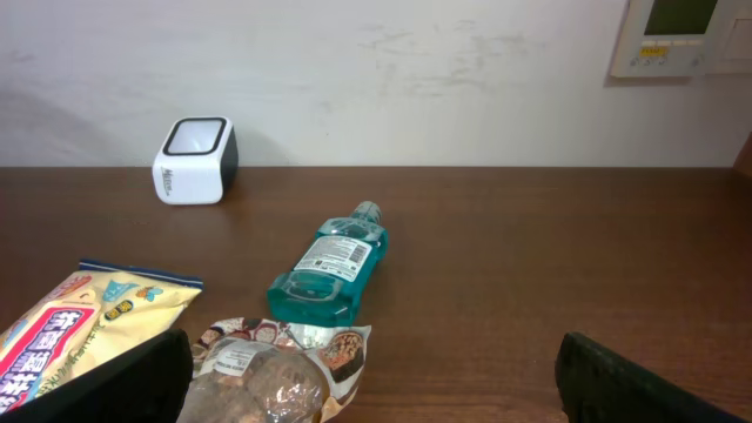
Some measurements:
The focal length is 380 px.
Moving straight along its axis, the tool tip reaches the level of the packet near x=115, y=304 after 16.7 cm.
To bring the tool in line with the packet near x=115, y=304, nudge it left.
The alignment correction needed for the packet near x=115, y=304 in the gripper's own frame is 20.4 cm to the left and 12.1 cm down.
